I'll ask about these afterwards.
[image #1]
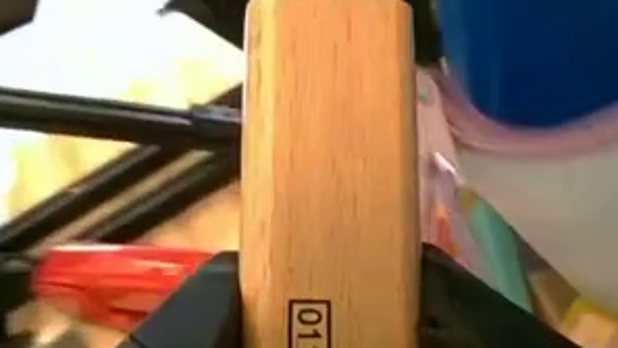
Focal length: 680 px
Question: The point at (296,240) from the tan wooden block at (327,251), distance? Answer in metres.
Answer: Just about 0.004 meters.

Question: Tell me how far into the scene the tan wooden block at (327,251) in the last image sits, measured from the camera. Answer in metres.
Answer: The camera is 0.088 meters from the tan wooden block at (327,251) in the last image.

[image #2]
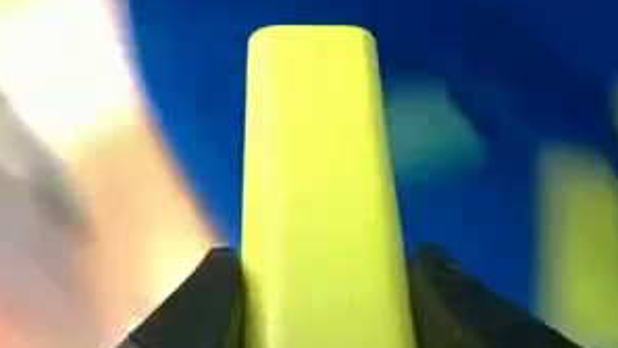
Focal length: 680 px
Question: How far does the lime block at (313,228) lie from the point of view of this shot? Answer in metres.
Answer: Somewhere near 0.099 meters.

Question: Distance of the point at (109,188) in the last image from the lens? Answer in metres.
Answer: I'd say 0.262 meters.

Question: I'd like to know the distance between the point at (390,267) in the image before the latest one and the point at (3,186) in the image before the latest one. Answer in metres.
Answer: My estimate is 0.566 meters.

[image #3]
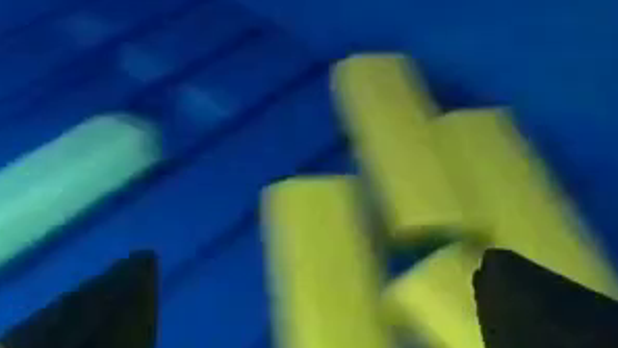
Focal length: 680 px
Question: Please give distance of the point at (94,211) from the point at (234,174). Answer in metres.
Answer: It's about 0.047 meters.

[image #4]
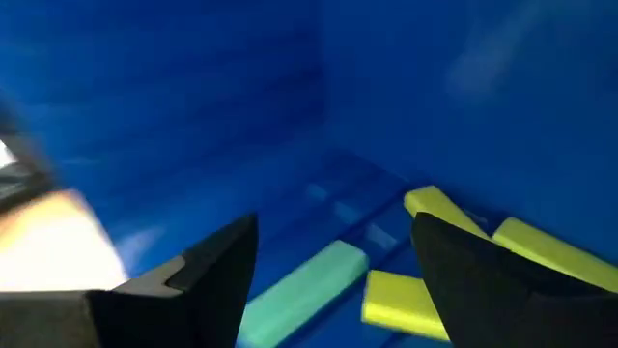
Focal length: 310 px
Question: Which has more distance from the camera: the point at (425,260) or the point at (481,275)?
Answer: The point at (425,260) is farther.

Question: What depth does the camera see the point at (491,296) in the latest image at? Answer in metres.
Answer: The point at (491,296) in the latest image sits about 0.067 meters away.

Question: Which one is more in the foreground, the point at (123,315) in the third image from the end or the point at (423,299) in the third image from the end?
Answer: The point at (423,299) in the third image from the end is closer to the camera.

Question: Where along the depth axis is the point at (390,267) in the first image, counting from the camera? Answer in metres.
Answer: I'd estimate 0.088 meters.

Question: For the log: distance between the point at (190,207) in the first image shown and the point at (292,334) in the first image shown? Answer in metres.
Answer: Roughly 0.407 meters.

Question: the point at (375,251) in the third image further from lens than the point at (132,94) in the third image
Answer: no

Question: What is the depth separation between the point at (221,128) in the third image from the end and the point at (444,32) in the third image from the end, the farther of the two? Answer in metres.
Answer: About 0.053 meters further away.

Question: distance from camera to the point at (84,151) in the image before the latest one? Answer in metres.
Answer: The point at (84,151) in the image before the latest one sits about 0.222 meters away.

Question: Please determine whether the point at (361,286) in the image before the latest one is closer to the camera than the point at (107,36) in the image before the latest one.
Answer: yes

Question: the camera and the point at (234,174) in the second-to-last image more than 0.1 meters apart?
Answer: yes

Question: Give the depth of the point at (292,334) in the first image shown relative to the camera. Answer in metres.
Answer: It's 0.085 meters away.

